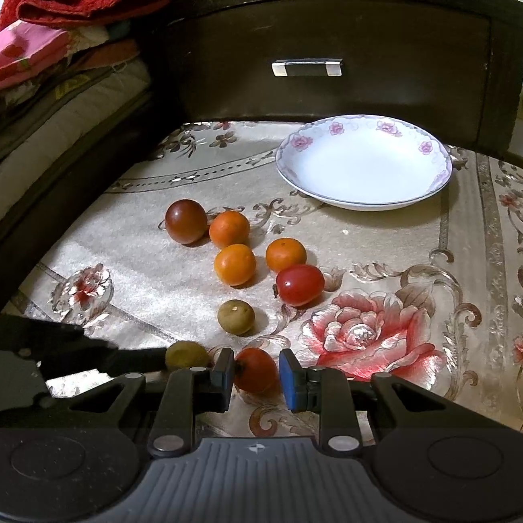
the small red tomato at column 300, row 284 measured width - 0.033 meters.
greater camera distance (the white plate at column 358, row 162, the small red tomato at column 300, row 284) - The white plate.
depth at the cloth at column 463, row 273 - 0.193 meters.
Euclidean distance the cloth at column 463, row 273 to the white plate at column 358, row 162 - 0.167 meters.
